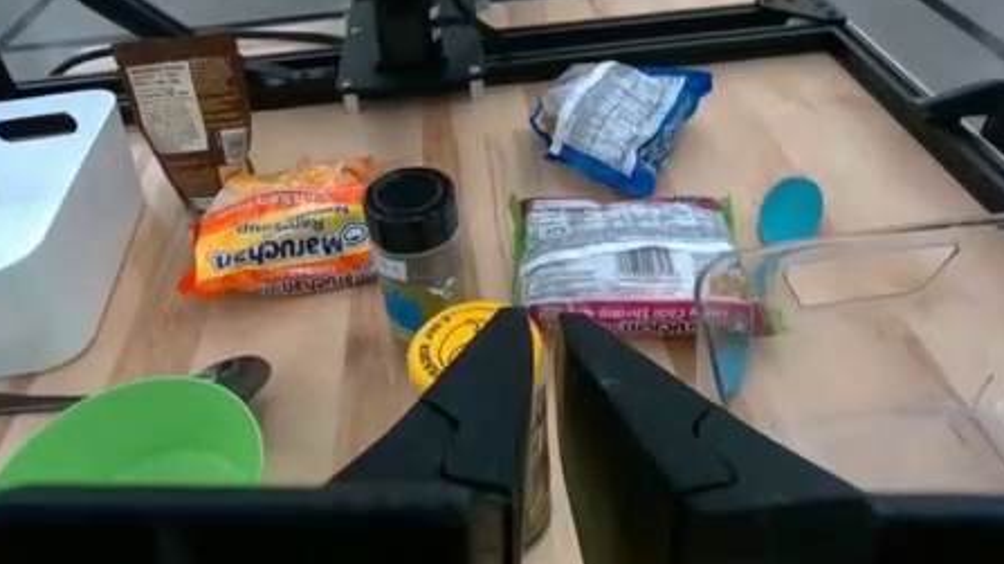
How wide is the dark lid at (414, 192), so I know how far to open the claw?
A gripper closing on the dark lid at (414, 192) needs an opening of about 4 cm.
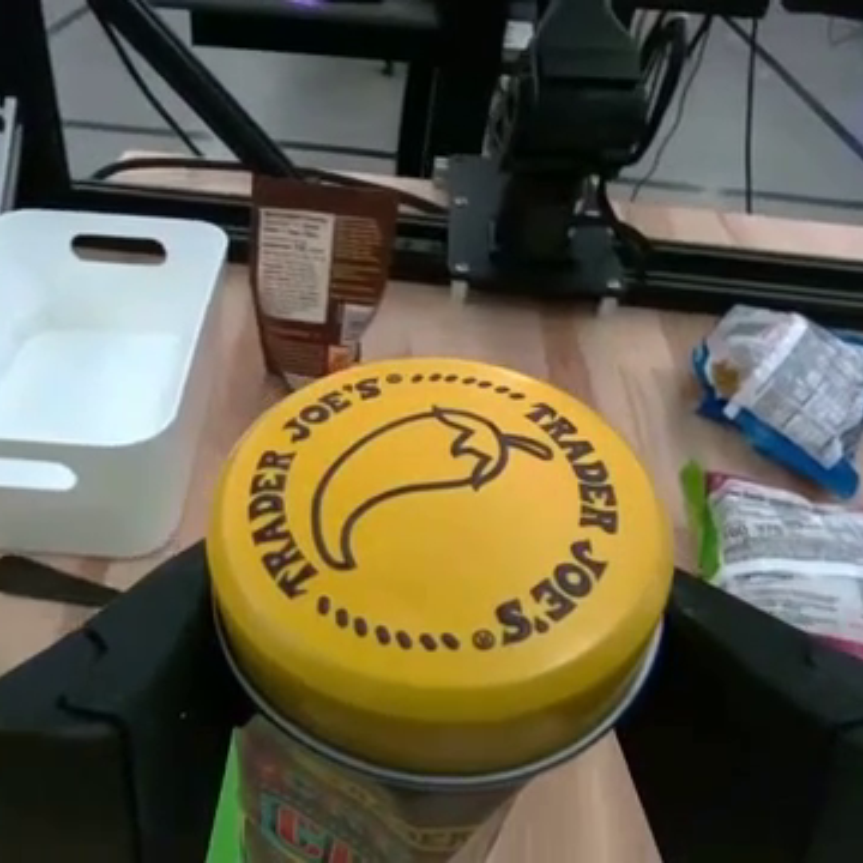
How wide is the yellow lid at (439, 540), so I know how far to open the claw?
A gripper closing on the yellow lid at (439, 540) needs an opening of about 4 cm.
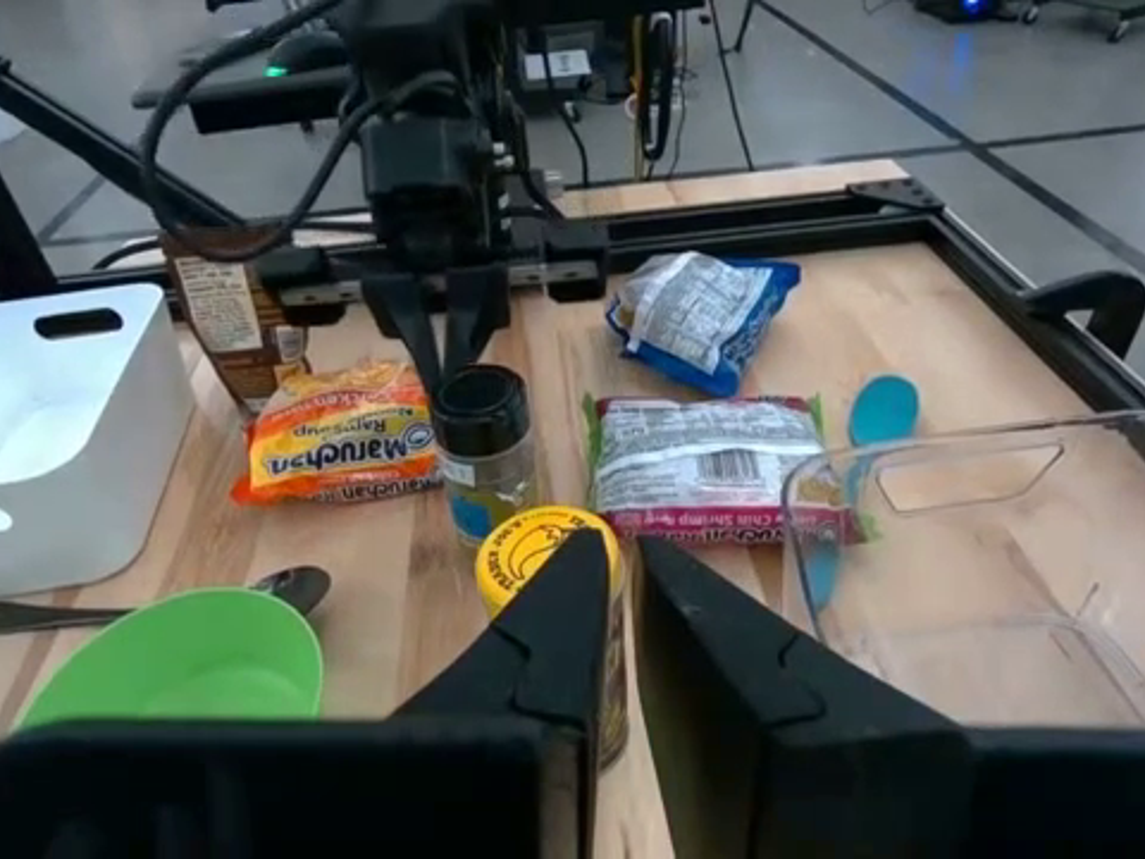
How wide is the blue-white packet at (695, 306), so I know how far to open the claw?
A gripper closing on the blue-white packet at (695, 306) needs an opening of about 9 cm.
